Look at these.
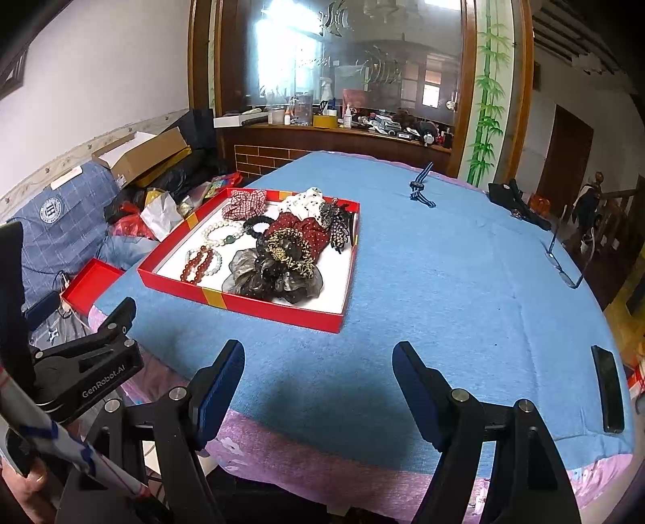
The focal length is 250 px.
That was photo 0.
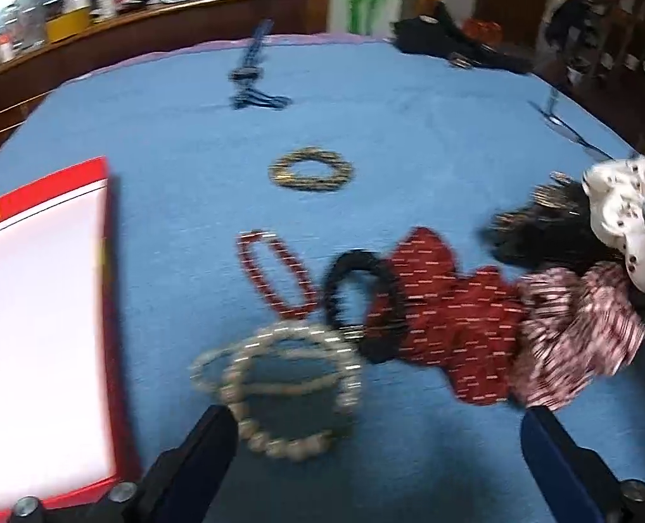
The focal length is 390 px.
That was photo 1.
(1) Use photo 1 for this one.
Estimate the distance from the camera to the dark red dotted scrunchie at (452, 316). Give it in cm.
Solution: about 17.2cm
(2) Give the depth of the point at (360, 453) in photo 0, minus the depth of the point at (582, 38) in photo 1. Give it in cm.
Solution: -186.8cm
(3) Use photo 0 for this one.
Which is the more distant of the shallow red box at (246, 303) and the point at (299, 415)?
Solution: the shallow red box at (246, 303)
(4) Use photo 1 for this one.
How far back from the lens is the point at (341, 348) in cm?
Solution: about 18.7cm
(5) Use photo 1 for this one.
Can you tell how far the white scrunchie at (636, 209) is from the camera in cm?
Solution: about 14.9cm
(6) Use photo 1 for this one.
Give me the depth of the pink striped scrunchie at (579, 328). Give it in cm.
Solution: about 14.2cm
